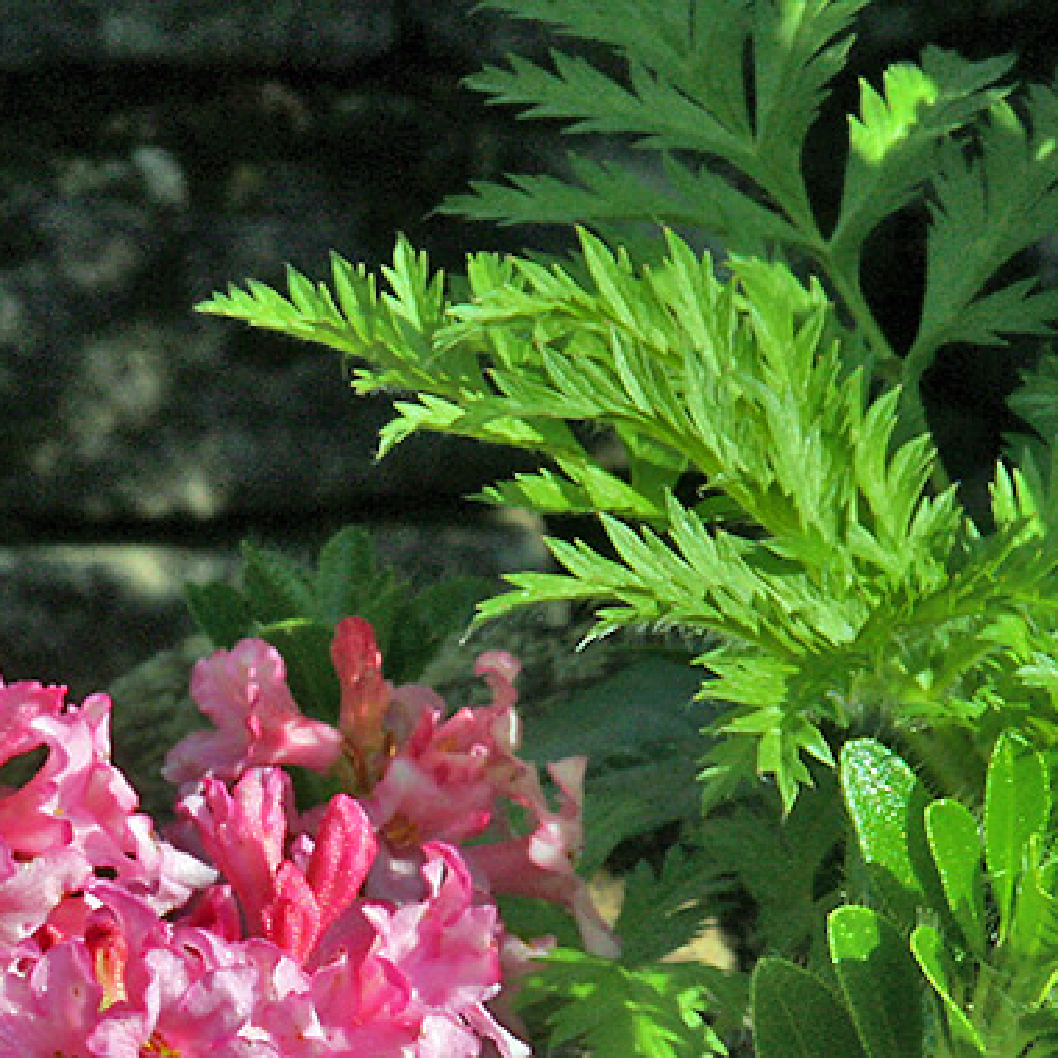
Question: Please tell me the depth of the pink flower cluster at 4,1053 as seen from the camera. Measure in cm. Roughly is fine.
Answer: 33 centimetres

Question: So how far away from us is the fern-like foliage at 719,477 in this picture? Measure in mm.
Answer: 377 millimetres

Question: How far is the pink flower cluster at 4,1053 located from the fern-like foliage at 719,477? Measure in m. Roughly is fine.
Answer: 0.10 metres

